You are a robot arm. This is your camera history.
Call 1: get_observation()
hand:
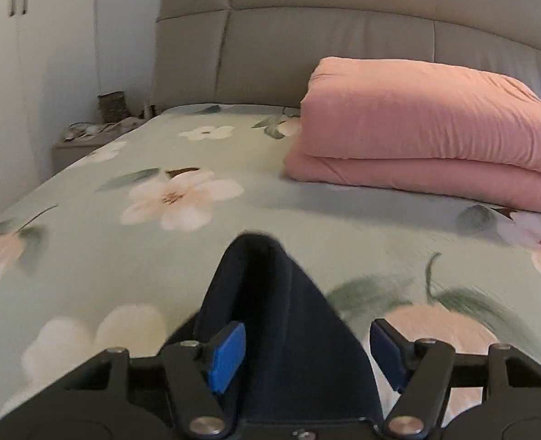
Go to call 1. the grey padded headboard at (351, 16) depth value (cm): 94
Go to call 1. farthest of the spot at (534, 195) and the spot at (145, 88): spot at (145, 88)
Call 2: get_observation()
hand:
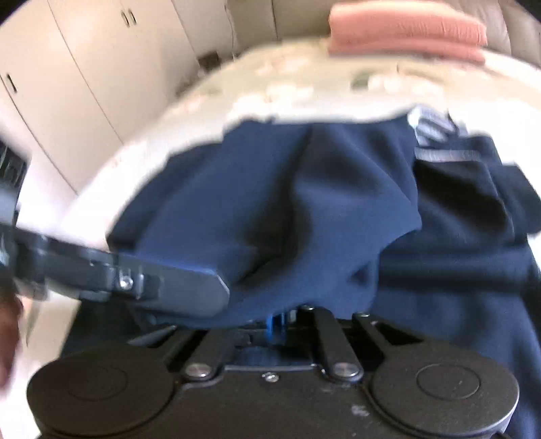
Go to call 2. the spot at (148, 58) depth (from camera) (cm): 127
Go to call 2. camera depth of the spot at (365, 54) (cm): 68
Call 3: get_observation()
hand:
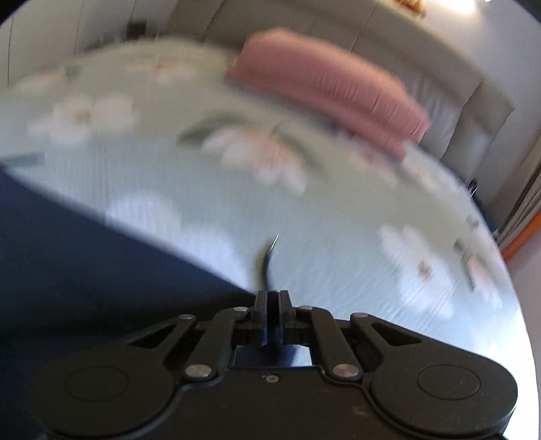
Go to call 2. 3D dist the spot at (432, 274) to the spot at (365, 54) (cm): 86
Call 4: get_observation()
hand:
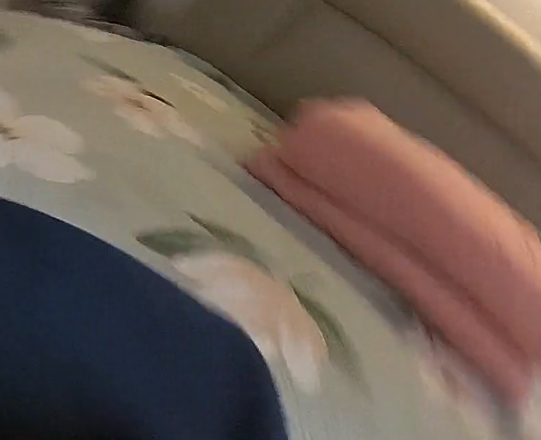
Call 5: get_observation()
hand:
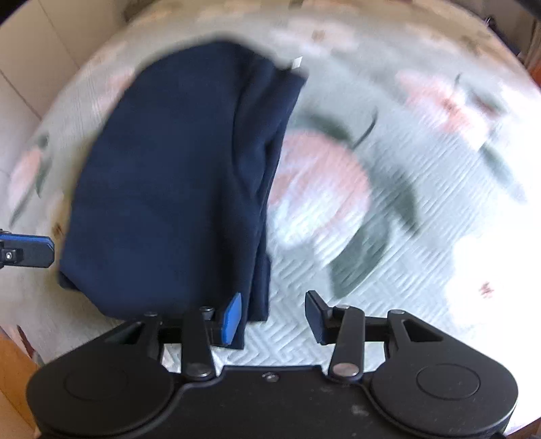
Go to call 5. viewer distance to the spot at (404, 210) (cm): 30
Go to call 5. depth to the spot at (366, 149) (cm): 33
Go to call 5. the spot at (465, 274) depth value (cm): 26
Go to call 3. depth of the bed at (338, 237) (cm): 33
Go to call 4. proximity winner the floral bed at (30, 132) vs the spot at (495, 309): floral bed at (30, 132)
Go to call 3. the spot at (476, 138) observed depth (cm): 101
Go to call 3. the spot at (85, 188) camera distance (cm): 22
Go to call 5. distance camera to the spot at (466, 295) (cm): 25
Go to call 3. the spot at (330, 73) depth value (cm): 59
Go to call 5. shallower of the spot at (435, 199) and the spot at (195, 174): spot at (195, 174)
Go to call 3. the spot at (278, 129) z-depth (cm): 50
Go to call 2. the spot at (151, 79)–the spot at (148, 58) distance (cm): 17
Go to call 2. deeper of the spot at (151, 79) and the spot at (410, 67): spot at (151, 79)
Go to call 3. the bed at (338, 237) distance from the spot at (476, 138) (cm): 136
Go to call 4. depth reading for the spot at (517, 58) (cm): 130
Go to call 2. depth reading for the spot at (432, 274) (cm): 17
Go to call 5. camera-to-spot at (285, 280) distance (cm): 27
